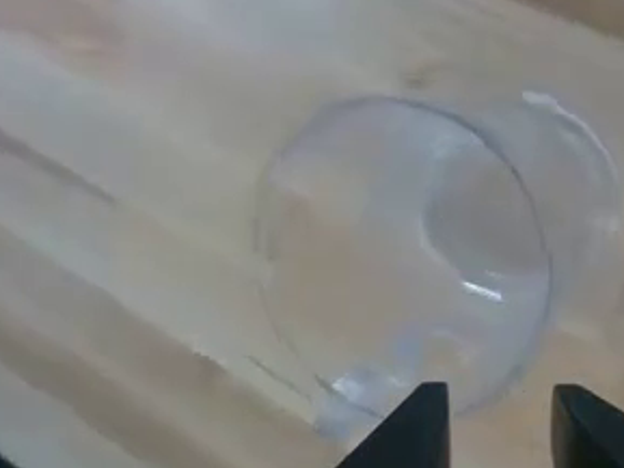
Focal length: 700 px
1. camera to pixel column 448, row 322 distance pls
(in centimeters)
~24.0 cm
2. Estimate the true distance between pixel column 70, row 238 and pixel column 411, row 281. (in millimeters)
~174 mm
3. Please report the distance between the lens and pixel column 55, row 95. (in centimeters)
~32.9 cm
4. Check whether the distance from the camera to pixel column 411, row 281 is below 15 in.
Yes
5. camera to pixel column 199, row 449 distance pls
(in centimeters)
~32.9 cm
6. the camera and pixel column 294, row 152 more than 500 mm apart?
No
